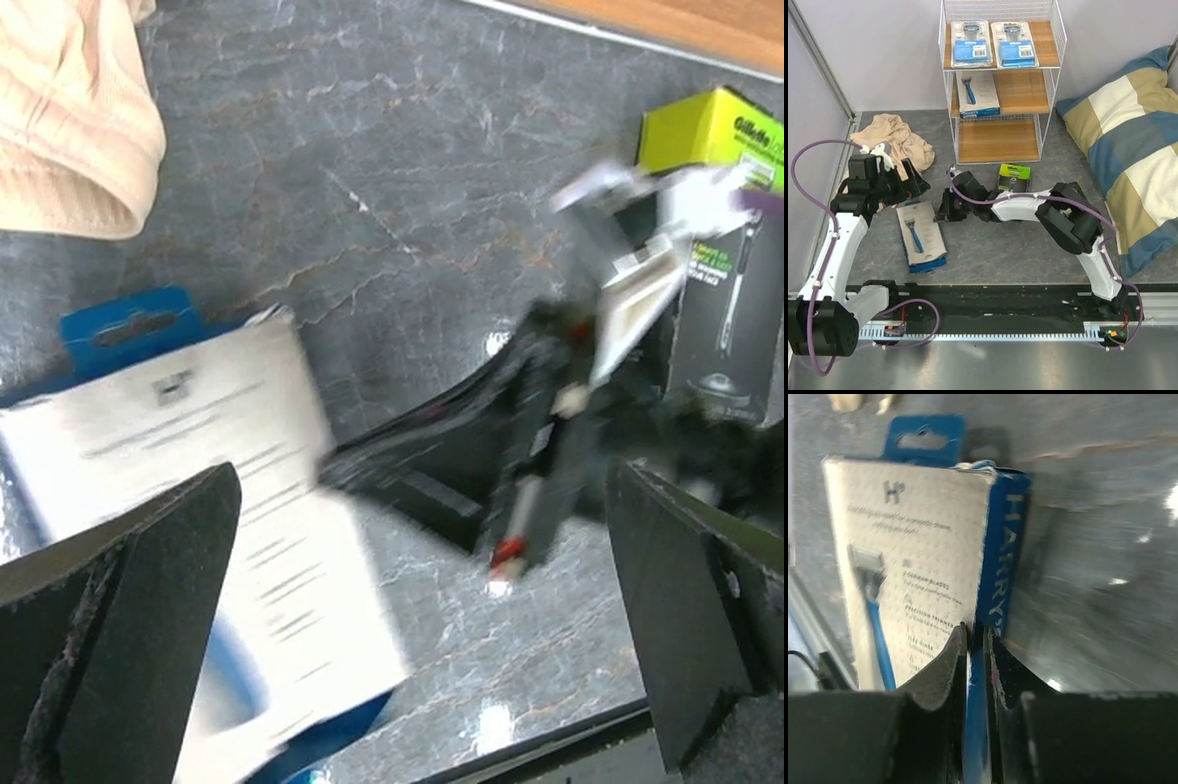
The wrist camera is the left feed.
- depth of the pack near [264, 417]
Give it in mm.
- About 271 mm.
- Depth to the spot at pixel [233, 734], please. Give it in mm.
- About 280 mm.
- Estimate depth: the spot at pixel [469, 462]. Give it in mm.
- About 246 mm.
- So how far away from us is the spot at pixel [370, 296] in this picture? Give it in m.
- About 0.322 m.
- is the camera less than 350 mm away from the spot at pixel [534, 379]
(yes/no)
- Yes.
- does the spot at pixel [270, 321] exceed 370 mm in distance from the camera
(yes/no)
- No.
